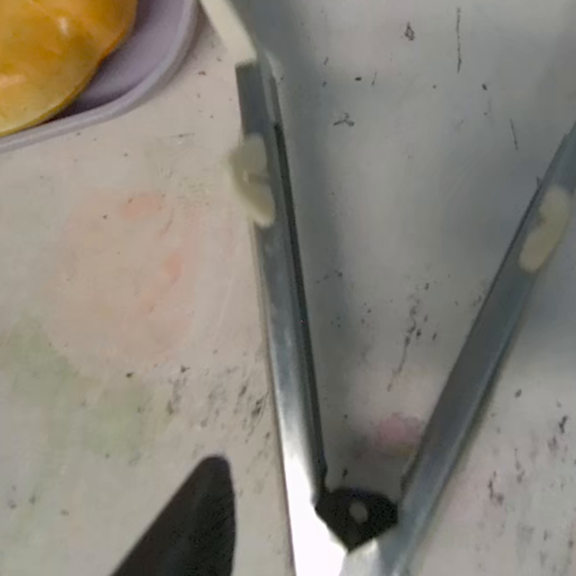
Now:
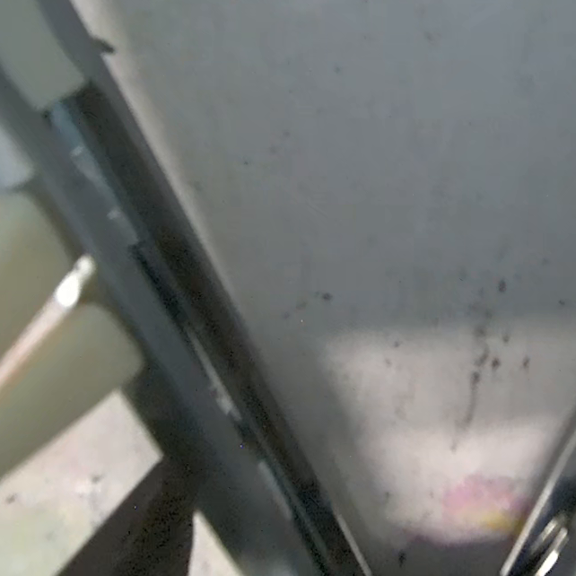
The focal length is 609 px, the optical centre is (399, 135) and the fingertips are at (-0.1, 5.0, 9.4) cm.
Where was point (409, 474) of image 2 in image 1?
[362, 403]
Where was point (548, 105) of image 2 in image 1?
[455, 197]
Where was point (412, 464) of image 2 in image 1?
[365, 396]
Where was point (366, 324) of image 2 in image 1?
[356, 294]
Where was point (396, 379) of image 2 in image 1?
[365, 334]
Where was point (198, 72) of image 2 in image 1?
[311, 153]
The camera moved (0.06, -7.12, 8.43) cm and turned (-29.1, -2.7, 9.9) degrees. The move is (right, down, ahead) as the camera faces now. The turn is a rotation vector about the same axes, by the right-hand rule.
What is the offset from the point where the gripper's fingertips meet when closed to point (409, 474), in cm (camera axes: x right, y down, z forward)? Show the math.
In image 1: (362, 403)
Lens distortion: small
Corrected for the turn = (362, 403) rotated by (29.1, 2.7, -9.9) degrees = (410, 79)
Disparity in y = 79 − 474 = -395 px
Pixels from centre = 79 − 135 = -56 px
Depth = (focal length × move down − pixels from centre × move ahead) ÷ disparity = (609 × (-7.12) − (-56) × 8.43) ÷ (-395) = (-4336.08 − (-472.08)) ÷ (-395) = -3864 ÷ (-395) = 9.8 cm
Right of the camera ≈ 0.1 cm
Down from the camera ≈ 5.1 cm
Offset = (right, down, depth) − fingertips = (0.1, 5.1, 9.8) − (-0.1, 5.0, 9.4) = (0.2, 0.1, 0.4) cm
Between the fingers? yes
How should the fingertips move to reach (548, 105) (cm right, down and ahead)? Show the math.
In image 1: (455, 197)
Lens distortion: small
Corrected for the turn = (455, 197) rotated by (29.1, 2.7, -9.9) degrees = (473, -141)
Disparity in y = -141 − 105 = -246 px
Pixels from centre = -141 − 135 = -276 px
Depth = (focal length × move down − pixels from centre × move ahead) ÷ disparity = (609 × (-7.12) − (-276) × 8.43) ÷ (-246) = (-4336.08 − (-2326.68)) ÷ (-246) = -2009.4 ÷ (-246) = 8.2 cm
Right of the camera = (x − centre x) × depth ÷ focal length = (548 − 399) × 8.2 ÷ 609 = 2.0 cm
Down from the camera = (y − centre y) × depth ÷ focal length = (105 − 135) × 8.2 ÷ 609 = -0.4 cm
Offset = (right, down, depth) − fingertips = (2.0, -0.4, 8.2) − (-0.1, 5.0, 9.4) = (2.1, -5.4, -1.2) cm
Between the fingers? no
